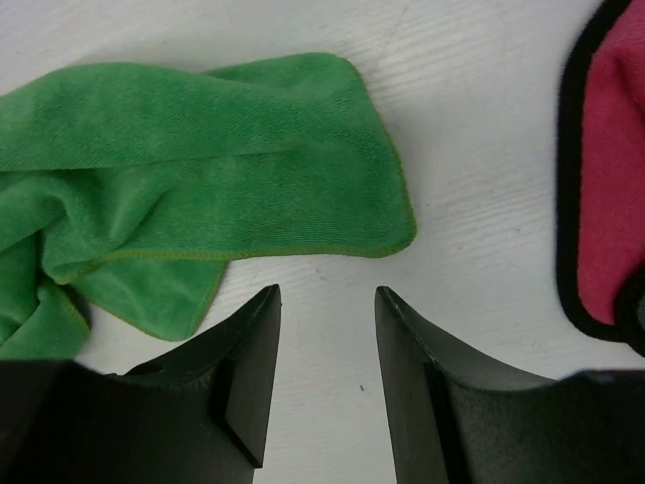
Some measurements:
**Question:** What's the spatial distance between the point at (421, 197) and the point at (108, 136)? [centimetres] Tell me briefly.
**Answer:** approx 14.6 cm

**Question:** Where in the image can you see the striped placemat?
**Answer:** I'd need a view that shows the striped placemat, and this one doesn't.

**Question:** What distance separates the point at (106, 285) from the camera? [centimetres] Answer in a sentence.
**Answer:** The depth is 23.3 cm.

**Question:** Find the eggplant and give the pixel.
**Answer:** I don't see an eggplant.

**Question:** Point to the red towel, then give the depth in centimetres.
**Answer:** (605, 182), 17.3 cm

